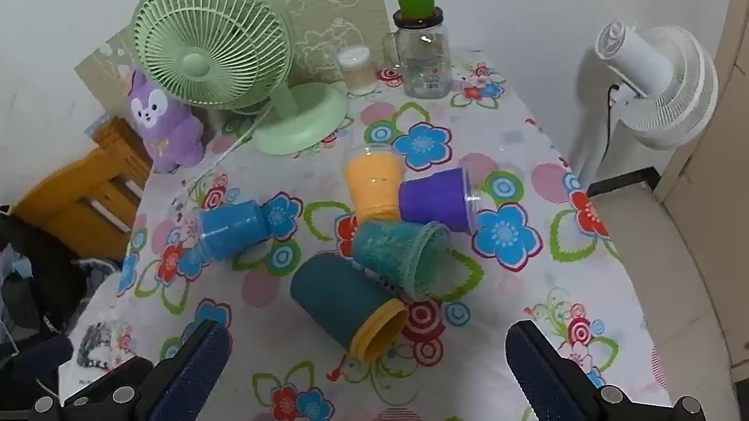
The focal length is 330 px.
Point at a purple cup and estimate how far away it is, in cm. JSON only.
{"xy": [443, 197], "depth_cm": 31.5}
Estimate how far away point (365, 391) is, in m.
0.291
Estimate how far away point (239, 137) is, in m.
0.562
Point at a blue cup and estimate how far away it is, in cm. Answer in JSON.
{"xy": [228, 228], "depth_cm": 35.9}
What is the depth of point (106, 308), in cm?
57.2
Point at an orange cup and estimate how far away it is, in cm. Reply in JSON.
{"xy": [374, 170], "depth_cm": 35.7}
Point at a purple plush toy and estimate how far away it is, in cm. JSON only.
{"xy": [171, 133], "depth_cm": 49.5}
